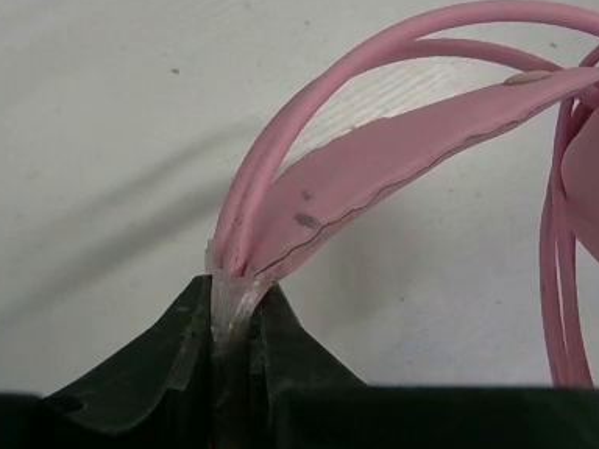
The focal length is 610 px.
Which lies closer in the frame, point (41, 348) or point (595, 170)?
point (595, 170)

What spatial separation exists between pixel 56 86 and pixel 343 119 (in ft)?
0.50

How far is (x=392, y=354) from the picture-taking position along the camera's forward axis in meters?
0.35

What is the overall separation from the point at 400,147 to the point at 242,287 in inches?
1.96

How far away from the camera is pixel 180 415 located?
0.264 feet

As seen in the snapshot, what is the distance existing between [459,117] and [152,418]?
0.11m

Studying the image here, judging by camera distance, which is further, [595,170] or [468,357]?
[468,357]

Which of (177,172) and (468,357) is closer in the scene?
(177,172)

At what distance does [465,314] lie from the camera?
1.167 ft

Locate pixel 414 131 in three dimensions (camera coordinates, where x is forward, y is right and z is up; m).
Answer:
(0.145, 0.027, 0.022)

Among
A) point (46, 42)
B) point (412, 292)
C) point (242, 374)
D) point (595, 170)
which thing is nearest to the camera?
point (242, 374)

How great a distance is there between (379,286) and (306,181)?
216 mm

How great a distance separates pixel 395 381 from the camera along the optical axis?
347 mm

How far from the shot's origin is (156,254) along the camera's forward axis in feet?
1.04

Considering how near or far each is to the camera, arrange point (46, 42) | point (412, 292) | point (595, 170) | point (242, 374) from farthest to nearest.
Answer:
point (412, 292), point (46, 42), point (595, 170), point (242, 374)

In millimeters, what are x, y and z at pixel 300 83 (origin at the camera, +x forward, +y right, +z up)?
(332, 0, 77)

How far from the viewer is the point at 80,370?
1.012 feet

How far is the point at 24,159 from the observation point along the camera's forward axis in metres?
0.30

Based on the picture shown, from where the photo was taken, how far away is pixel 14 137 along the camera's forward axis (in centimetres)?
29.9

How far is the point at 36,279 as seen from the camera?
30.3cm

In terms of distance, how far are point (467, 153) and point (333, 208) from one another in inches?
9.59

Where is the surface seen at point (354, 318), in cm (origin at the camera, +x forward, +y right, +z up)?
(34.1, 3.0, -5.2)

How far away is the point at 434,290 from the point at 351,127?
10.4 centimetres
